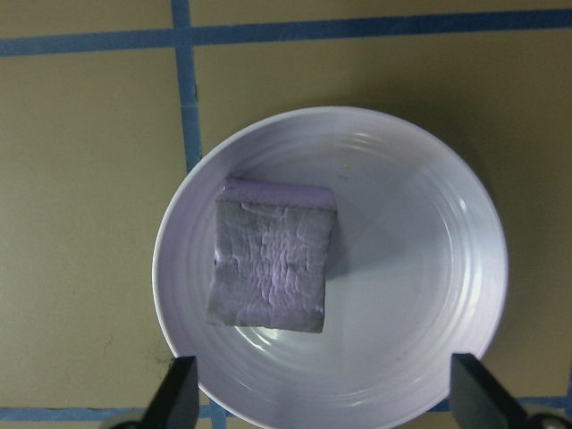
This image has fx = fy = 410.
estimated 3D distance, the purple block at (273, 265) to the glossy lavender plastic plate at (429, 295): 111 mm
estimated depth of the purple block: 198 mm
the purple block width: 54 mm
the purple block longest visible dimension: 76 mm
